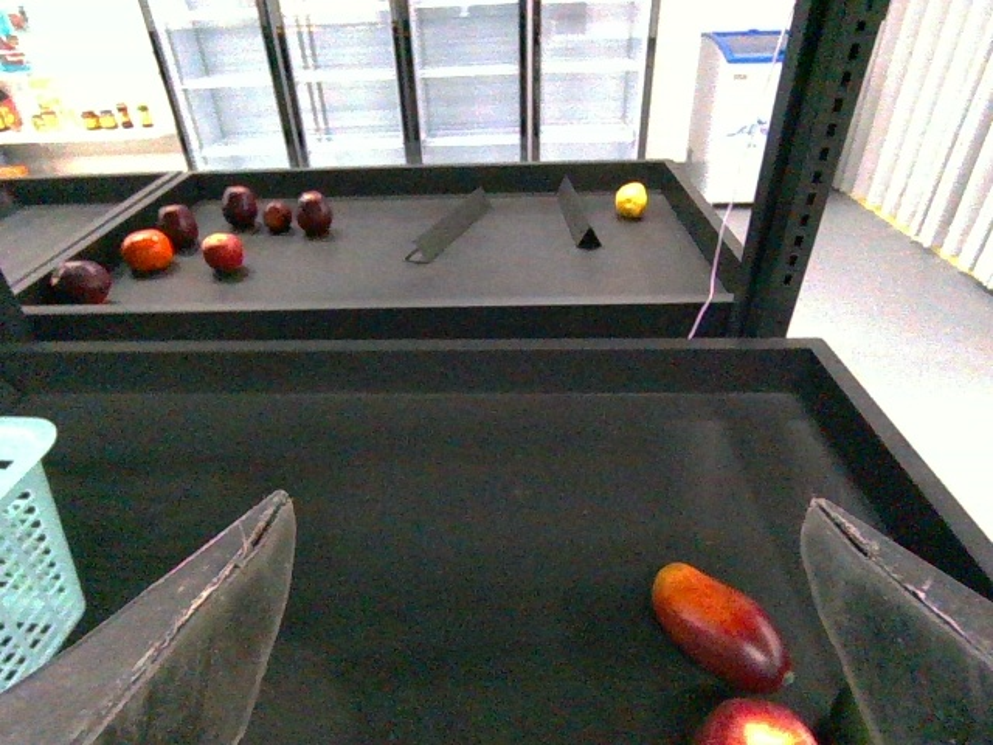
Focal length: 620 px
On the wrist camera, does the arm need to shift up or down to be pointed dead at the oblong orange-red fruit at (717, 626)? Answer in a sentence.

Aiming the end effector at the oblong orange-red fruit at (717, 626) requires, in the camera image, a move down.

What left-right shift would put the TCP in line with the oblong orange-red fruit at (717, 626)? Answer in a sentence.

The left-right offset of the oblong orange-red fruit at (717, 626) with respect to the end effector is 0.163 m right.

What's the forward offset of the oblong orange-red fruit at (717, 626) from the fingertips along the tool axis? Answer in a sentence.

Measured along the approach axis, the fingertips are short of the oblong orange-red fruit at (717, 626) by 0.242 m.

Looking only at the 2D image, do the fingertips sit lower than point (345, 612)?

No.

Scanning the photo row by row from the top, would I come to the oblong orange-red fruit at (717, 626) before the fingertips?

No.

